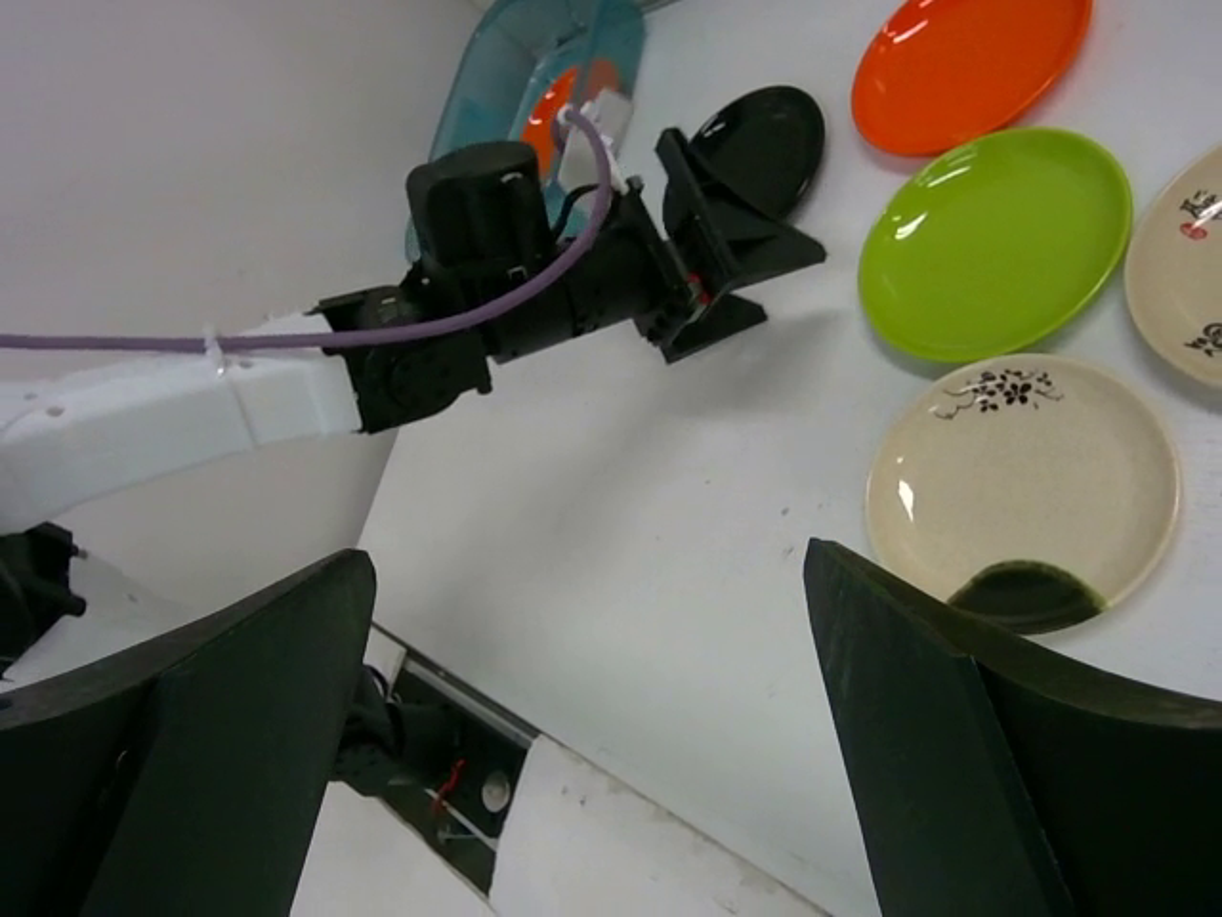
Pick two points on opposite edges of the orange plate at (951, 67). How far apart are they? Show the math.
Actual size ≈ 13.6 cm
Edge pixels: (856, 78), (1056, 78)
Size in the image = 1056 - 856 = 200 px
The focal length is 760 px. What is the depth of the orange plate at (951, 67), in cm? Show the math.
Depth = focal length · actual size / size in the image = 760 · 13.6 / 200 = 51.7 cm
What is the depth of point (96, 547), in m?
0.71
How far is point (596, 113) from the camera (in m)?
0.67
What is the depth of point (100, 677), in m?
0.08
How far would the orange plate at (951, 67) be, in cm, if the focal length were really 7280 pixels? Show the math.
Depth = focal length · actual size / size in the image = 7280 · 13.6 / 200 = 495.0 cm
